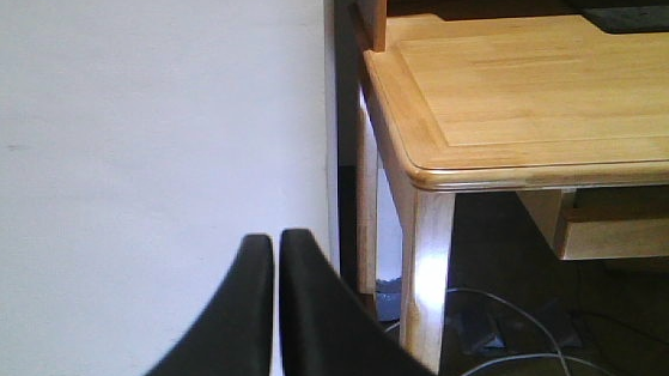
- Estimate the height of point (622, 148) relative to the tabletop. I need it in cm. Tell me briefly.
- Relative to the tabletop, the height of point (622, 148) is 0.0 centimeters.
